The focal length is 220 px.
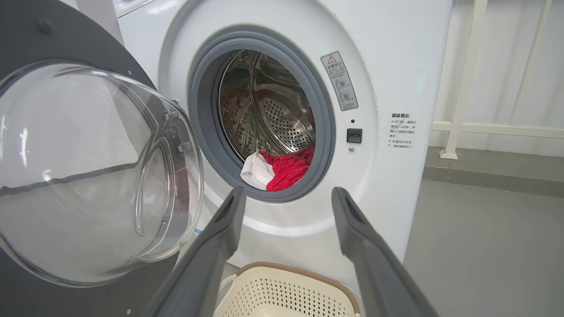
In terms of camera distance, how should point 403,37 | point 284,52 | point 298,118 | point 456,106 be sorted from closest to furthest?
1. point 403,37
2. point 284,52
3. point 298,118
4. point 456,106

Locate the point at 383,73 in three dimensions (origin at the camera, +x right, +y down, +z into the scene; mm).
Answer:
(122, -101, 258)

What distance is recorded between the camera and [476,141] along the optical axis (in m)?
0.976

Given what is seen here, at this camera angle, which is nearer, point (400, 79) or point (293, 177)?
point (400, 79)

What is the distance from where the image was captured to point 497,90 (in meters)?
0.846

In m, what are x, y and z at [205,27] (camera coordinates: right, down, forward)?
(-0.129, -0.221, 0.363)

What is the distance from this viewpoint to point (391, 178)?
0.307 meters

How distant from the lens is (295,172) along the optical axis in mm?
478

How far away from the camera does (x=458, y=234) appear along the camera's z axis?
66.7 centimetres

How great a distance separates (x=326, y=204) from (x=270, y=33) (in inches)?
11.92

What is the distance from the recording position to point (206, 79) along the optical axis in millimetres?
437

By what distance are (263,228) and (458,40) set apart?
100.9 cm

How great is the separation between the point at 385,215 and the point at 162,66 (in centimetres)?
50.6

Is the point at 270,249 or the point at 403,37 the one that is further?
the point at 270,249

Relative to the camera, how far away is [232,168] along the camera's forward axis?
0.519 meters

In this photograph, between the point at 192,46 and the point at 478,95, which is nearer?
the point at 192,46

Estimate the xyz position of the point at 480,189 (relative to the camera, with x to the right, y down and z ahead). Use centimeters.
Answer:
(79.4, 12.9, 83.8)

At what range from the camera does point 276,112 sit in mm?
749

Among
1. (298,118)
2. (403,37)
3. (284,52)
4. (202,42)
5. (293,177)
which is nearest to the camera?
(403,37)

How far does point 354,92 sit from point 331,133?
7.0cm

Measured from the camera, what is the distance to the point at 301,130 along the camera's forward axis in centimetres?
73.3

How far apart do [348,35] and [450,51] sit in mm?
871

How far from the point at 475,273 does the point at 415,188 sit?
48.8cm
